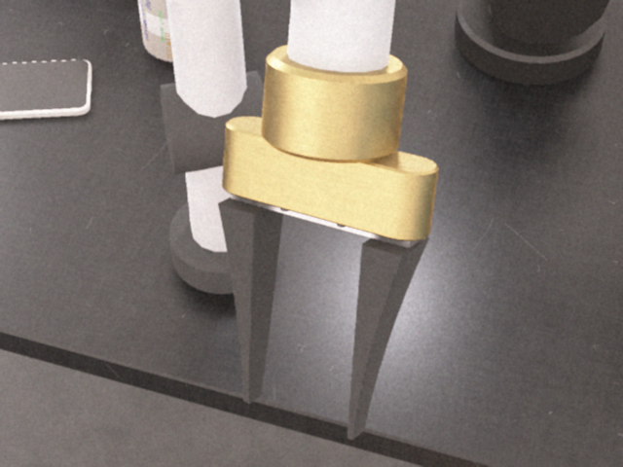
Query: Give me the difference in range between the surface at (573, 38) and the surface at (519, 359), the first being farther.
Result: Approx. 19.2cm
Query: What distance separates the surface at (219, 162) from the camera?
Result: Approx. 99.1cm
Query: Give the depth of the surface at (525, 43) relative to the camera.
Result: Approx. 124.1cm
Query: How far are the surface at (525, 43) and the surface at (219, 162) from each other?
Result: Approx. 38.4cm
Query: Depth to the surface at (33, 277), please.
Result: Approx. 110.5cm
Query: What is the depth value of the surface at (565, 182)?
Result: Approx. 117.5cm
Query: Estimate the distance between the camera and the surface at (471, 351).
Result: Approx. 105.8cm
